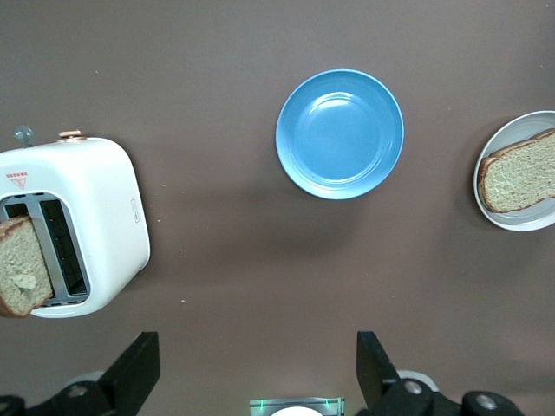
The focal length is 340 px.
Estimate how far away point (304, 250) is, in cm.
59.6
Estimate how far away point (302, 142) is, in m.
0.54
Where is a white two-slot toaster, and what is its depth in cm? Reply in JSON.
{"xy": [74, 184], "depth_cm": 39.6}
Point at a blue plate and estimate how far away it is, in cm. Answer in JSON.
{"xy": [340, 132], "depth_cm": 53.6}
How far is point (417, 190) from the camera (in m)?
0.57
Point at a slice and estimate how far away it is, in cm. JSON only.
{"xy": [26, 288], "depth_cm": 38.9}
